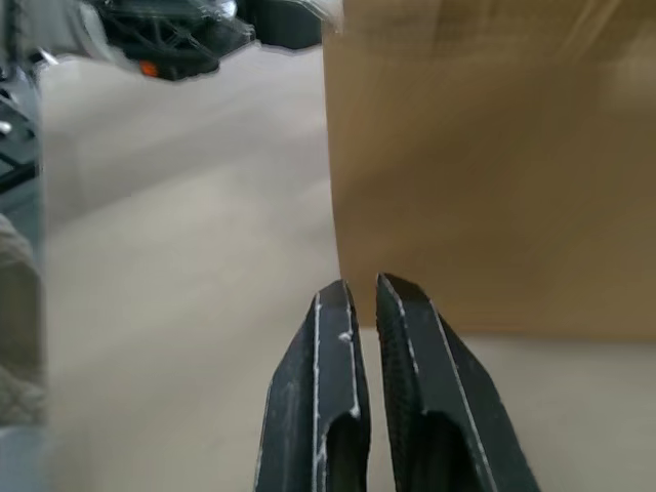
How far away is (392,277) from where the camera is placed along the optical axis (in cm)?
8.9

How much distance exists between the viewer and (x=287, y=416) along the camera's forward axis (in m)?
0.059

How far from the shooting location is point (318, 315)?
0.245ft

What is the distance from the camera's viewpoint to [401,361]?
68mm
